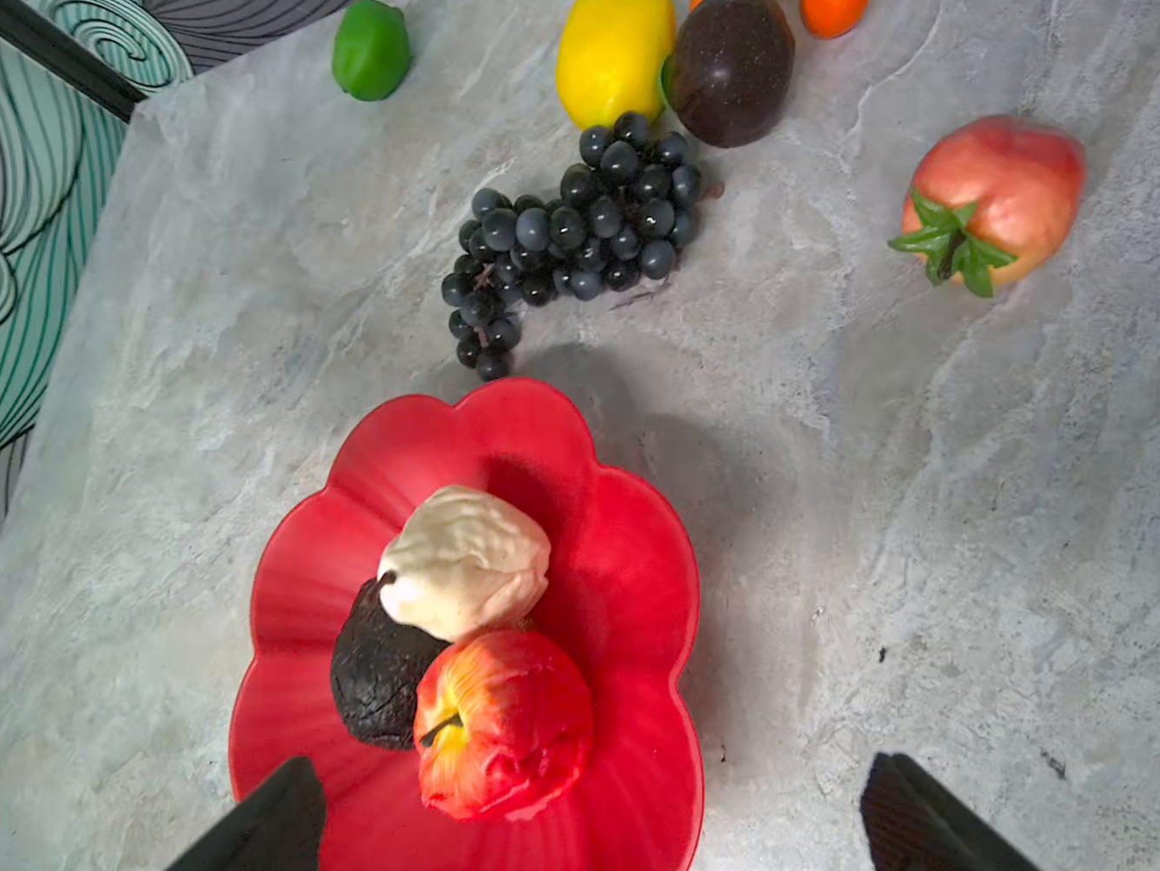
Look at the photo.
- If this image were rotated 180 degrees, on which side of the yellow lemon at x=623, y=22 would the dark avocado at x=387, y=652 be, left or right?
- right
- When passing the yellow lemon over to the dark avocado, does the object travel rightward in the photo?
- no
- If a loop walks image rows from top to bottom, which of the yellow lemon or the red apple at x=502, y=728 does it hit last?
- the red apple
